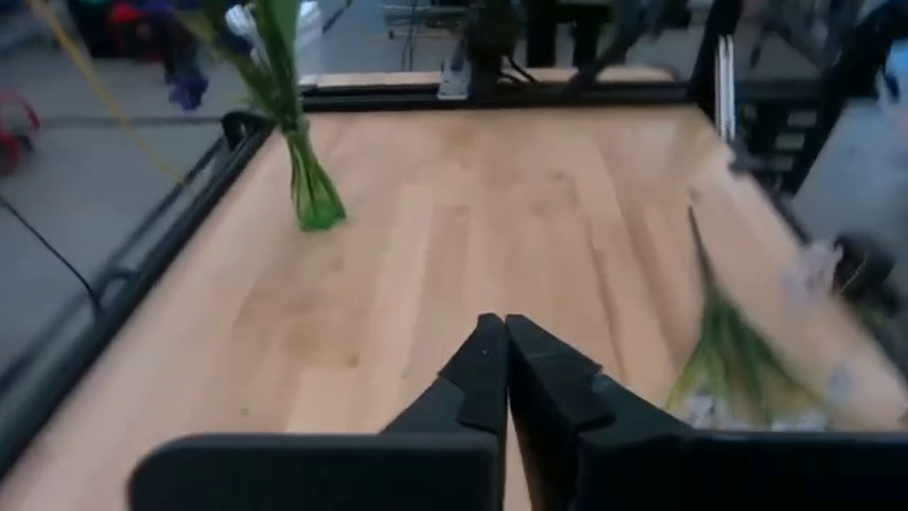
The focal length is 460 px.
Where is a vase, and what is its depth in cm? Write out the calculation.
Location: (319, 212)
Opposite edges: (283, 132), (327, 229)
Size in pixels = √((327 - 283)² + (229 - 132)²) = 107 px
True size ≈ 12.6 cm
Distance from the camera = focal length × true size / size in pixels = 460 × 12.6 / 107 = 54.2 cm
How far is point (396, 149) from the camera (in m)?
0.71
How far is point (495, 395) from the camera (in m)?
0.07
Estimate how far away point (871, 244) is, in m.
0.43
